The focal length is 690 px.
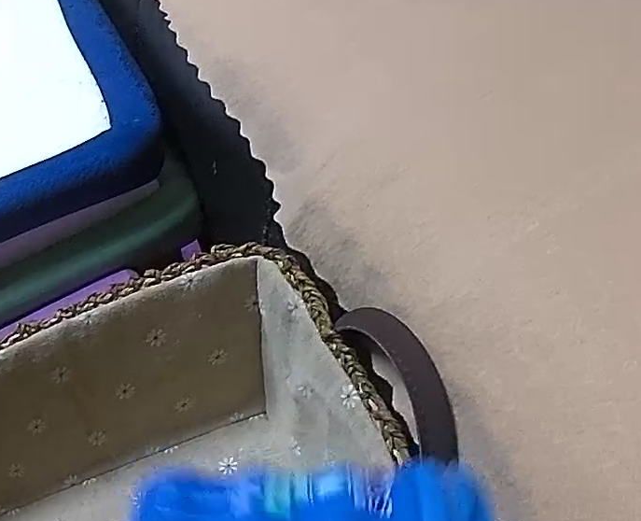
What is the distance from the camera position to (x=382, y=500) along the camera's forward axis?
111 millimetres

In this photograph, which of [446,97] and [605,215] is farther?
[446,97]

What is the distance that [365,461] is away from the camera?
0.240 meters

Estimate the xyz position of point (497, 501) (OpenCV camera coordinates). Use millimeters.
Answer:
(54, 72, 198)

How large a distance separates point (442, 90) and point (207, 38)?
0.447 feet

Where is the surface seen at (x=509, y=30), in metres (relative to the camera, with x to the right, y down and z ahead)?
(0.084, -0.106, 0.296)

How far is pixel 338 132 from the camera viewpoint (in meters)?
0.279

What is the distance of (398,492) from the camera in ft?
0.368

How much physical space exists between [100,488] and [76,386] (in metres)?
0.061

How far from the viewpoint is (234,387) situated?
31.9 centimetres

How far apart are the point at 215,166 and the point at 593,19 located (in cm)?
20.8

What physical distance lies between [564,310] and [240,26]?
224 mm

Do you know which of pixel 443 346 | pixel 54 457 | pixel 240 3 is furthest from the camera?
pixel 240 3

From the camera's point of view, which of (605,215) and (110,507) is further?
(110,507)

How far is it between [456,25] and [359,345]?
0.156 metres

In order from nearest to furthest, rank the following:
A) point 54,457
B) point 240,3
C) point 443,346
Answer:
point 443,346 → point 54,457 → point 240,3

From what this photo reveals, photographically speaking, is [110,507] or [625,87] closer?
[625,87]

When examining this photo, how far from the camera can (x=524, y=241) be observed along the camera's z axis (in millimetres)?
225

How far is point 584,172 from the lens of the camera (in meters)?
0.236

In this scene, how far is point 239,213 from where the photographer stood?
36.2 cm

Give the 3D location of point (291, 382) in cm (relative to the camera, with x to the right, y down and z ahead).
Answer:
(-1.2, 5.0, 28.7)

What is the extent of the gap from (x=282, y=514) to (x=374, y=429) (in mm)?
129

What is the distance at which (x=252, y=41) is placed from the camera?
33.4 centimetres
